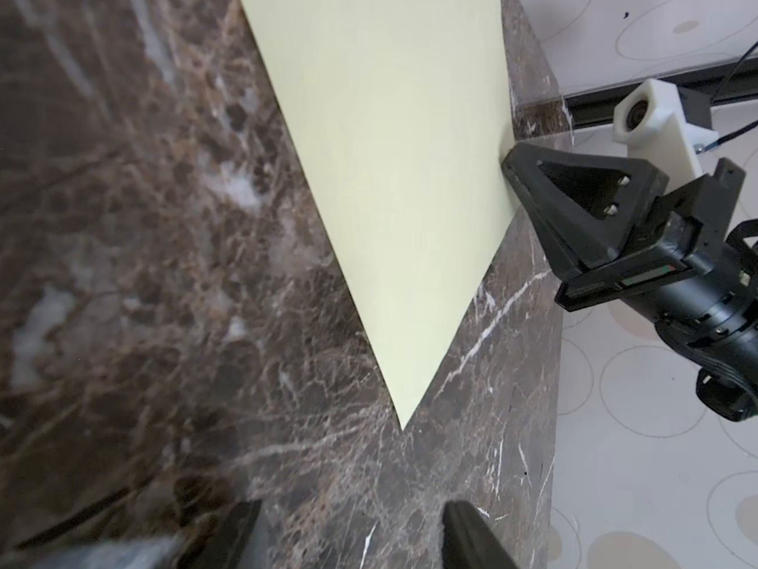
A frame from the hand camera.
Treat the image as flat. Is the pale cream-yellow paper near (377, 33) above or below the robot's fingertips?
above
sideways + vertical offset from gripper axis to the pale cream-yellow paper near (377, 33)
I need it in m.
0.009 meters right; 0.104 meters up
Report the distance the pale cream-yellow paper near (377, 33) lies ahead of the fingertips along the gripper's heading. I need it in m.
0.091 meters
